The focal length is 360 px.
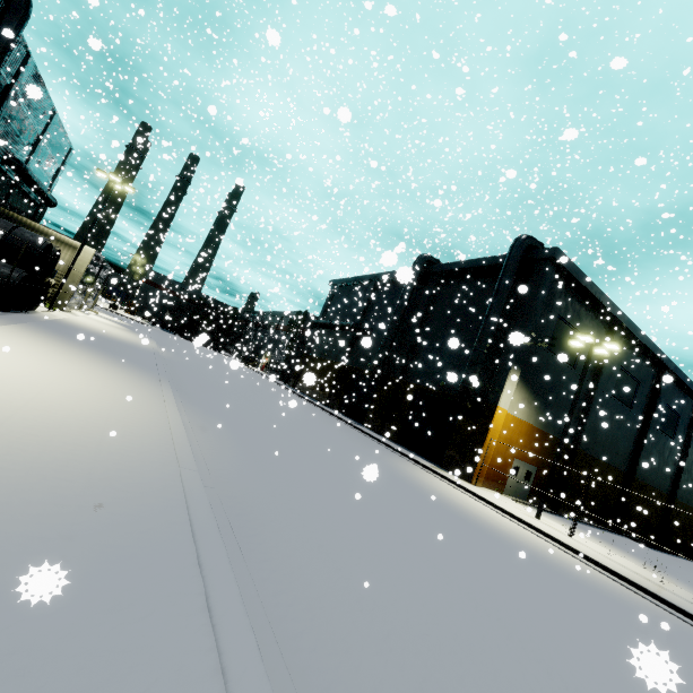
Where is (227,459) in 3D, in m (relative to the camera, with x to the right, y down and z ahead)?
(-2.84, 2.69, 8.62)

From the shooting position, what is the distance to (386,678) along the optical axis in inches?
147

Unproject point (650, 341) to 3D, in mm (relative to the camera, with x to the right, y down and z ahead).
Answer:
(25060, -380, 30139)

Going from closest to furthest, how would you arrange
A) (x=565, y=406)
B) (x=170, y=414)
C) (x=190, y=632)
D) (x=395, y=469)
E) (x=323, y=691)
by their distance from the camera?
(x=190, y=632) < (x=323, y=691) < (x=170, y=414) < (x=395, y=469) < (x=565, y=406)

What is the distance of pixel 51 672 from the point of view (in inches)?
88.1

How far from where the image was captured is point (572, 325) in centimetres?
2621

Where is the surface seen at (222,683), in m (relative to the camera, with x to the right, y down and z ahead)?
(-0.91, 2.45, 2.64)

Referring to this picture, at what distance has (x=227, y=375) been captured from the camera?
29993mm

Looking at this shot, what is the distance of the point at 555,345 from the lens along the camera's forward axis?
25644 mm

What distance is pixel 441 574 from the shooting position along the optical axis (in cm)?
706

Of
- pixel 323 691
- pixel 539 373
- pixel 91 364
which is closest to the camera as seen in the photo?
pixel 323 691

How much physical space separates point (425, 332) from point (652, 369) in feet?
69.4

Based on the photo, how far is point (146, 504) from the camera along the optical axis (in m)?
4.61

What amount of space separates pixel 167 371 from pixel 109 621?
17.1 meters

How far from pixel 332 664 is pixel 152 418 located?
6.64 meters

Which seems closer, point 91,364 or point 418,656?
point 418,656

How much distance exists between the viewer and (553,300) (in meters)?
24.8

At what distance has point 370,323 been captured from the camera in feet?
128

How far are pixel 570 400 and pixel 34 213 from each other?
5250 cm

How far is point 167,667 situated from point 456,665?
3579 millimetres

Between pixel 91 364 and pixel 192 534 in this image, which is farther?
pixel 91 364

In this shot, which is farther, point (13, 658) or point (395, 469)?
point (395, 469)

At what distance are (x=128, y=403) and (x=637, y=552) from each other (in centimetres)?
3064
